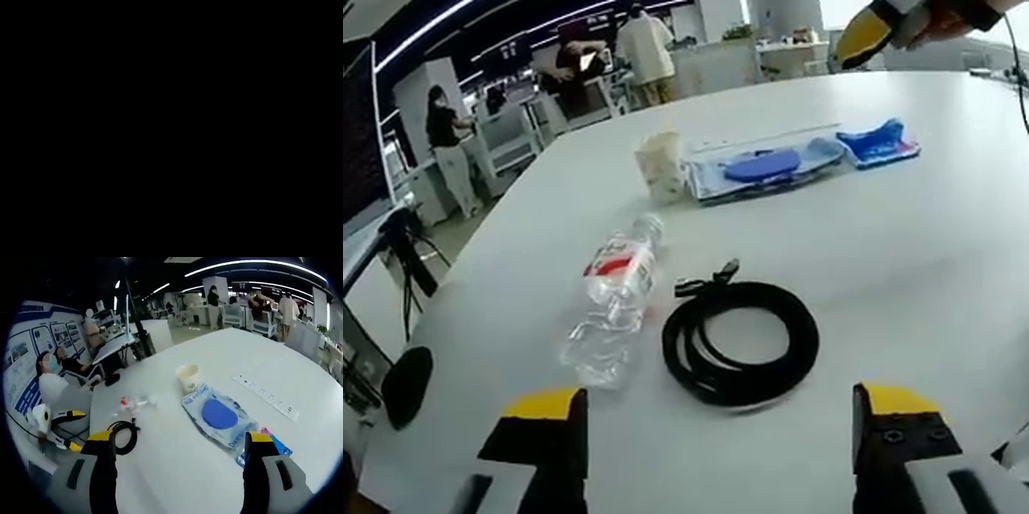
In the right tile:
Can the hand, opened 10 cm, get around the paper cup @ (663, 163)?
Yes.
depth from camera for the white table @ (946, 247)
26.7 cm.
